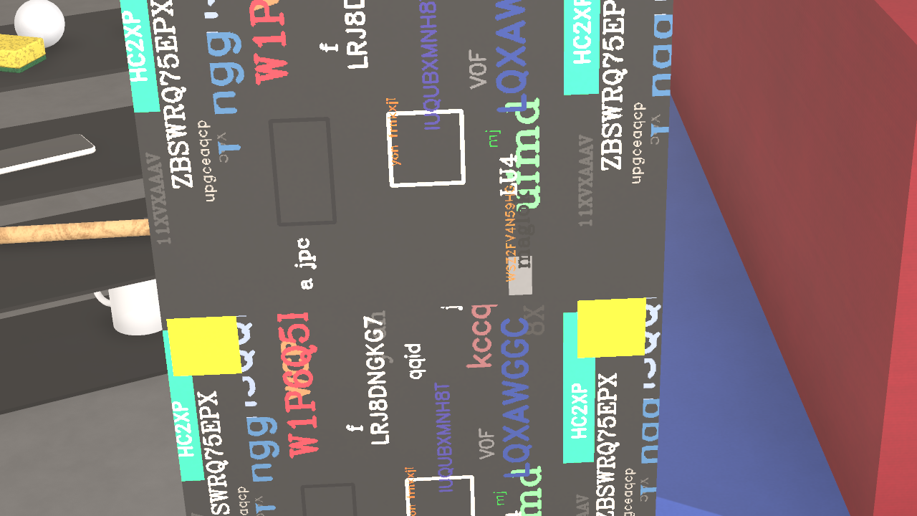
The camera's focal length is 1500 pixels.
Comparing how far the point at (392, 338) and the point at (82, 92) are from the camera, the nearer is the point at (392, 338).
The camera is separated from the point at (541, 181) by 261 millimetres.
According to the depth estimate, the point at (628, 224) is 265 millimetres from the camera.
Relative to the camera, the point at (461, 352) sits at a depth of 275 millimetres.
